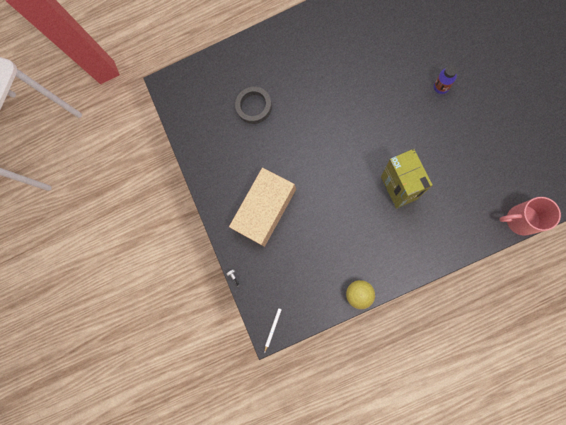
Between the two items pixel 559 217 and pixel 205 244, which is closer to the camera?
pixel 559 217

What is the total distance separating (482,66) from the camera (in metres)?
1.180

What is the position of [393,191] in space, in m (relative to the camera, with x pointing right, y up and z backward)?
(0.288, 0.055, -1.091)

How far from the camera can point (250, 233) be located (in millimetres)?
1103

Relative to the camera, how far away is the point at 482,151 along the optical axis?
114.0 cm

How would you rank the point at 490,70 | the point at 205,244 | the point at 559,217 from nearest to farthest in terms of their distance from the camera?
1. the point at 559,217
2. the point at 490,70
3. the point at 205,244

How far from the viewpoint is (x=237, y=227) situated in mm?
1110

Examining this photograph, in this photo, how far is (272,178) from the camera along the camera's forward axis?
3.683ft

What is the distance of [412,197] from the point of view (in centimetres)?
105.1

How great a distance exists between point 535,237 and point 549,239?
55 mm

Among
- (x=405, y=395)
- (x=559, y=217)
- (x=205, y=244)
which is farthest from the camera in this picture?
(x=205, y=244)

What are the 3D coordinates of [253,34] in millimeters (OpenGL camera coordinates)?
(-90, 543, -1272)

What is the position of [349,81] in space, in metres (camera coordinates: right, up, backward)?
(0.193, 0.380, -1.214)

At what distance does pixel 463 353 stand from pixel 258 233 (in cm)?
109.6

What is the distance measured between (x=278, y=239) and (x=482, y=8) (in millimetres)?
893

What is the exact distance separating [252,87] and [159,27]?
3.717 feet

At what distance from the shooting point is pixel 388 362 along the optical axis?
66.61 inches

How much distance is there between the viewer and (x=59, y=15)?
157.8 centimetres

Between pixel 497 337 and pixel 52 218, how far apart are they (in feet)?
6.613

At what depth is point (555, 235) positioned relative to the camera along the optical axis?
67.18 inches

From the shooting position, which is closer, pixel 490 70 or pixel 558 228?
pixel 490 70

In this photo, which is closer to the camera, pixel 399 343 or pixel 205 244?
pixel 399 343

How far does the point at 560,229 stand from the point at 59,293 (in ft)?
7.149
